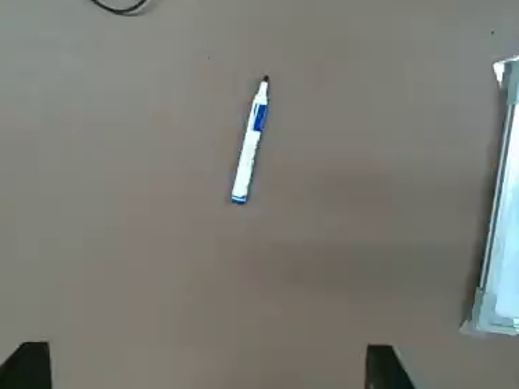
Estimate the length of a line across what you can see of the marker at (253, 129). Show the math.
True size ≈ 13.6 cm
Opposite edges: (237, 204), (266, 76)
Size in pixels = √((266 - 237)² + (204 - 76)²) = 131 px
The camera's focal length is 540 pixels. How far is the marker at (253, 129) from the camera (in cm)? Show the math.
Depth = focal length × true size / size in pixels = 540 × 13.6 / 131 = 56.1 cm
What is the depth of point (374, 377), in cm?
12.6
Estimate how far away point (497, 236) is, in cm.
57.3
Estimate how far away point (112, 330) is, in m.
0.585
